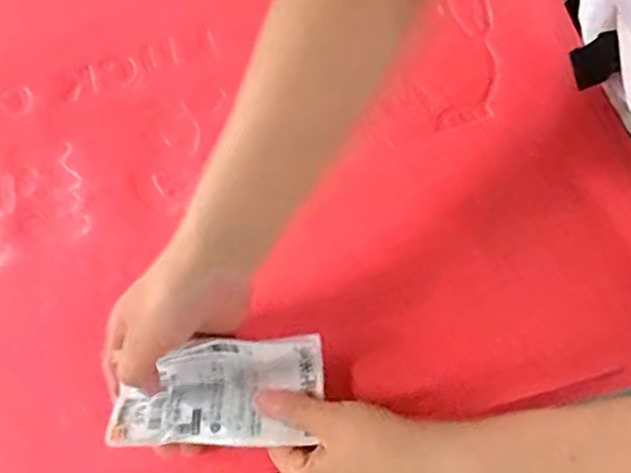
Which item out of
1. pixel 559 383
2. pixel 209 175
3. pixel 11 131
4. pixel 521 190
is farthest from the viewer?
pixel 11 131

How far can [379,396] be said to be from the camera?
0.392m

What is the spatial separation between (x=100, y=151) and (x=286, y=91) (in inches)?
9.56

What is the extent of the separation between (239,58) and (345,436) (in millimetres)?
323

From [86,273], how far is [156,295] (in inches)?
5.95

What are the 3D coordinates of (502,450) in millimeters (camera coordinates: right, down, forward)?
(101, 116, 331)

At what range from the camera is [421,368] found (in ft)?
1.318

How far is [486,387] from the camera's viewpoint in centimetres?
39.1

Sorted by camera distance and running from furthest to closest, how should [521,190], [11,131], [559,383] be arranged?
1. [11,131]
2. [521,190]
3. [559,383]

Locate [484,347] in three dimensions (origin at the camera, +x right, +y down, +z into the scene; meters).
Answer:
(0.113, 0.074, 0.407)

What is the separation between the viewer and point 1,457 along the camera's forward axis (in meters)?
0.417

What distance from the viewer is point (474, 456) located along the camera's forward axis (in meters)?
0.333

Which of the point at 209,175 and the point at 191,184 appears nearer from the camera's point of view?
the point at 209,175

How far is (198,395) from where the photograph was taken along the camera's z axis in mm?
392

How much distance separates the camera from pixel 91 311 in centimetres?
46.4

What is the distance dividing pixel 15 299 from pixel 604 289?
17.04 inches

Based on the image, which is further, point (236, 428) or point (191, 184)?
point (191, 184)

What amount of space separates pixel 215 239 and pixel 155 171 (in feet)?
0.621

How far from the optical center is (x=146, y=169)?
1.667ft

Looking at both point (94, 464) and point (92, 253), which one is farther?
point (92, 253)

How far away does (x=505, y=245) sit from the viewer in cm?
44.7

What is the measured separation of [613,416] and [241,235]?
0.225m

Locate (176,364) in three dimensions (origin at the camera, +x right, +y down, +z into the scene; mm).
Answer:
(-89, 83, 400)
